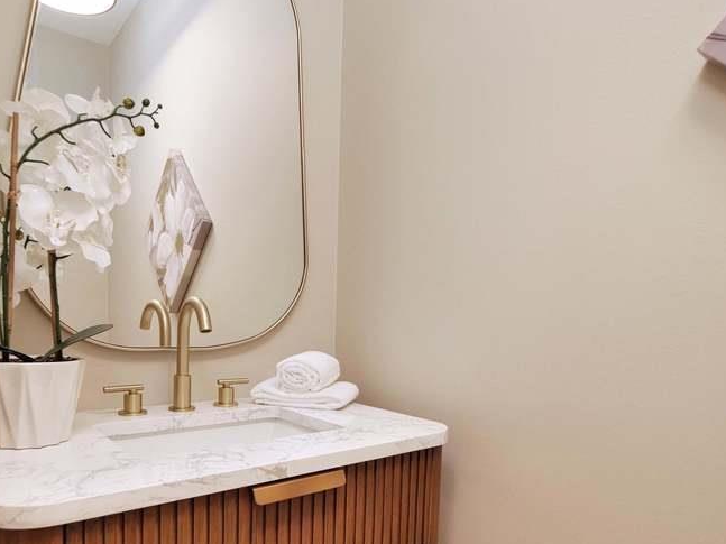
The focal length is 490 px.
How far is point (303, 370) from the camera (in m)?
1.135
